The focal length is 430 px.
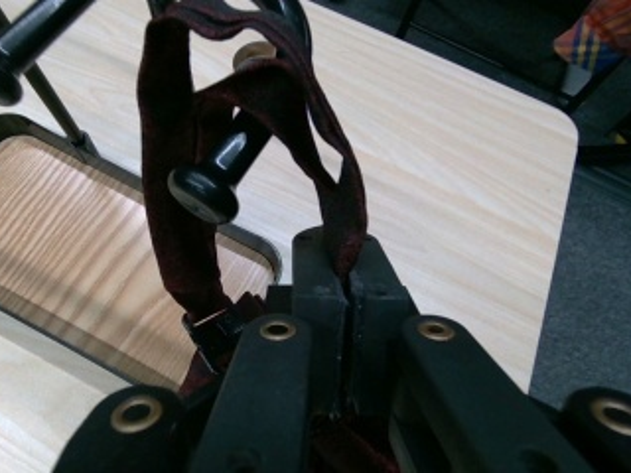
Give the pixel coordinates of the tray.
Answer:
(42,227)

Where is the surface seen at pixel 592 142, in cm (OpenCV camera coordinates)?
(73.3, -24.9, 116.9)

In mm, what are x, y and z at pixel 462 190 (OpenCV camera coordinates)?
(106, -33, 316)

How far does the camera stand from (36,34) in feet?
0.262

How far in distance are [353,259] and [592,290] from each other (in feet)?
3.796

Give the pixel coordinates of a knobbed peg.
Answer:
(206, 194)

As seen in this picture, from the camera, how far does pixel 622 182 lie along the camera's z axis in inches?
46.57

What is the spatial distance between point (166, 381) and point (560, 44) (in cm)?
90.2

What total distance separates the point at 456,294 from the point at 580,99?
3.186ft

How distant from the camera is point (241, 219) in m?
0.278

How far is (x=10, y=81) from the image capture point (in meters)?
0.075

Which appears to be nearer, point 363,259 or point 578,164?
point 363,259

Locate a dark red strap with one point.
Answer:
(168, 202)

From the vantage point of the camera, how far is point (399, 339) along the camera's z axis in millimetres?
75

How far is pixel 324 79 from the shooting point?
0.334 metres

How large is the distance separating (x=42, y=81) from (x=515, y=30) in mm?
1432

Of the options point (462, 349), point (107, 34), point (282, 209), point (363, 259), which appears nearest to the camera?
point (462, 349)

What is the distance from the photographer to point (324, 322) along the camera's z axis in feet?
0.266

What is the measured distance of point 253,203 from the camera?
11.17 inches

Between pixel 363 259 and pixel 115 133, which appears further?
pixel 115 133
